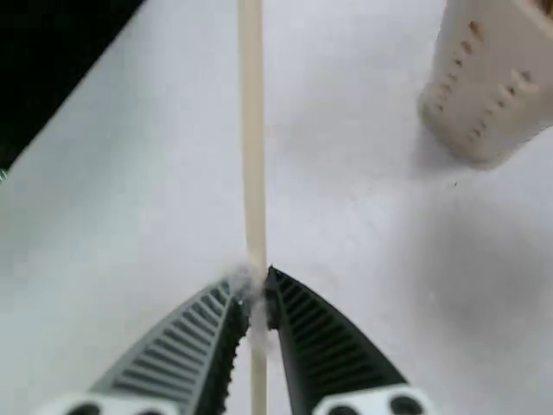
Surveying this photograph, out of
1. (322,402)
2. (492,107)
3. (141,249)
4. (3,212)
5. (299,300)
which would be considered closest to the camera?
(322,402)

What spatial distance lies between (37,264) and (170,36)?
25.4 centimetres

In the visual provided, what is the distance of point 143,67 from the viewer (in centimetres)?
36.6

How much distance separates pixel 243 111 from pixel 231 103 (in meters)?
0.014

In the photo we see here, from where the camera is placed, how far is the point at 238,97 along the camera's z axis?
13.16 inches

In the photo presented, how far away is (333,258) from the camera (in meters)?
0.297

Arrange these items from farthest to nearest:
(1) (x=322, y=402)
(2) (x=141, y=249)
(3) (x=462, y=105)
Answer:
1. (2) (x=141, y=249)
2. (3) (x=462, y=105)
3. (1) (x=322, y=402)

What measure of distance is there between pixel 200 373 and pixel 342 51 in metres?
0.283

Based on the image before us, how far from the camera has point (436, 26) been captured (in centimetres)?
29.0

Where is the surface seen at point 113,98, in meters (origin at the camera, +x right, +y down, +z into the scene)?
(-0.156, -0.104, 0.374)

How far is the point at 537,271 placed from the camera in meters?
0.257

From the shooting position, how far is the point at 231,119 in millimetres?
335

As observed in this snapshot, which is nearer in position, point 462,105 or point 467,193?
point 462,105

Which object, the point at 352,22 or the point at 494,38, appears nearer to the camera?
the point at 494,38

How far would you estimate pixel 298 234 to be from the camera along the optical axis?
30.8 cm

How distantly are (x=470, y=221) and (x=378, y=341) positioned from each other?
0.347 ft

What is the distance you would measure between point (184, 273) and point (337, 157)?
16.1cm

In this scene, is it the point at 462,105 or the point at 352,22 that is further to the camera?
the point at 352,22

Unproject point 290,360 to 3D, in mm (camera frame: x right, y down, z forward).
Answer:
(3, 37, 95)

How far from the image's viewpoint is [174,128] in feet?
1.151

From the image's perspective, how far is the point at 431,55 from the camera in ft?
0.950

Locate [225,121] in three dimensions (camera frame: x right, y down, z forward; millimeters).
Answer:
(-45, -74, 336)

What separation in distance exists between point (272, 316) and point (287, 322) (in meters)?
0.011
